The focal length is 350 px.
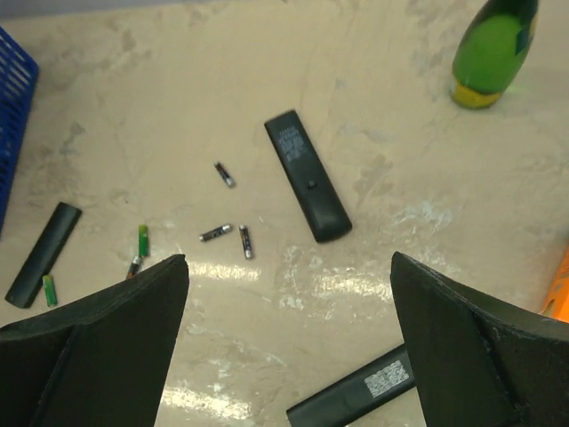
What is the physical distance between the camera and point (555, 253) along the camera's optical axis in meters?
0.363

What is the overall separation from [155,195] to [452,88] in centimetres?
40.9

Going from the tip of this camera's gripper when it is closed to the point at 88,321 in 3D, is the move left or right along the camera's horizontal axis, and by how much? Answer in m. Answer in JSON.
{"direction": "left", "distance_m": 0.044}

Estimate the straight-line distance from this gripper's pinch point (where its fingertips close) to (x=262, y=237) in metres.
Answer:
0.286

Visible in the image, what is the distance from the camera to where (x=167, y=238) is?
0.459 meters

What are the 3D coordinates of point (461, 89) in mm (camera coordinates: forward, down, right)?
(400, -149, 196)

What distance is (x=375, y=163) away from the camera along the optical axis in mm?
433

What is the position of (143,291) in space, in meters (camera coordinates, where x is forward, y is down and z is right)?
(0.104, 0.022, -0.044)

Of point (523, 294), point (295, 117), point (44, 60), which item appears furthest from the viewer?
point (44, 60)

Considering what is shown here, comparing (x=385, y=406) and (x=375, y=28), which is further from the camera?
(x=375, y=28)

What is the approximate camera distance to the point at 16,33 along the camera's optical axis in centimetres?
65.2

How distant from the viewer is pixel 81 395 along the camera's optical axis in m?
0.074

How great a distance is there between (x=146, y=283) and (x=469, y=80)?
16.07 inches

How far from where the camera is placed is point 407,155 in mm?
427

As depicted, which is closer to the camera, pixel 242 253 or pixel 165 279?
pixel 165 279

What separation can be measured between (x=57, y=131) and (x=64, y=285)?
25.7 centimetres

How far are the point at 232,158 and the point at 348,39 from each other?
23.9 centimetres

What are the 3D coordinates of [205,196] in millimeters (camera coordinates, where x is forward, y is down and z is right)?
(467, -30, -114)

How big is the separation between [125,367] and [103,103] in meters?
0.573

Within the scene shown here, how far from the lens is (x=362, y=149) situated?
1.448 feet

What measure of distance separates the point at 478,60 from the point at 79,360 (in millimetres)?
426

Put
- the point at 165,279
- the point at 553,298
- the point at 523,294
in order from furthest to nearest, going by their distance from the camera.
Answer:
the point at 523,294
the point at 553,298
the point at 165,279

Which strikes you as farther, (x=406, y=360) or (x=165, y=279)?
(x=406, y=360)

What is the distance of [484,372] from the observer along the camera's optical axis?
76mm

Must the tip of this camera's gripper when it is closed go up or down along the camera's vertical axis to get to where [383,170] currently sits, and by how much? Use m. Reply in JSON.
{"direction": "up", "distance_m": 0.077}

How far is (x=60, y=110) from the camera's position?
57.0cm

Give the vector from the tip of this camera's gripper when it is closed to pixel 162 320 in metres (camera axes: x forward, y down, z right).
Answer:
(-0.030, 0.017, -0.043)
